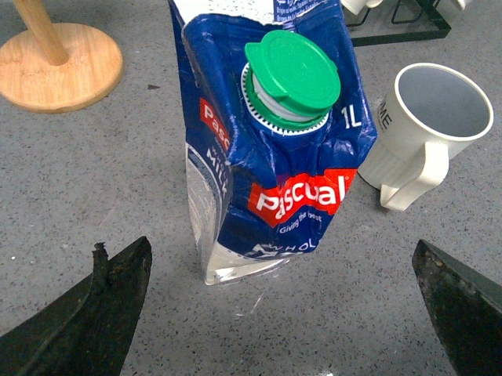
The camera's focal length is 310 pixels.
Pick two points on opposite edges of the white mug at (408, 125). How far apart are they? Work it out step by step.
True size ≈ 7.1 cm
Edge pixels: (382, 102), (448, 162)
Size in the image = √((448 − 382)² + (162 − 102)²) = 89 px
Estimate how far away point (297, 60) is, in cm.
9.6
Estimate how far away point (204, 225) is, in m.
0.225
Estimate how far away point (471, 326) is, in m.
0.076
